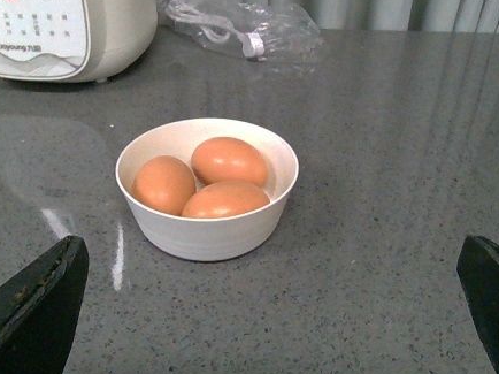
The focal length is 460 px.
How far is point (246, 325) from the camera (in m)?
0.249
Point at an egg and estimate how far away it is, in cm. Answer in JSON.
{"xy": [224, 198], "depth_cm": 27.4}
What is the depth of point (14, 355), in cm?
7.2
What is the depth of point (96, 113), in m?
0.462
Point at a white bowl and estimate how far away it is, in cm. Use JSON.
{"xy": [230, 237], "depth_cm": 26.7}
